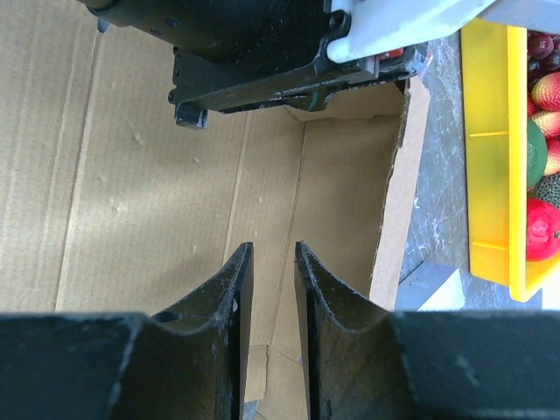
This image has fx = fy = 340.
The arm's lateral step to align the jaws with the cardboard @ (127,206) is 8cm to the left.
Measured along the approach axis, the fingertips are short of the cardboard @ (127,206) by 4cm.
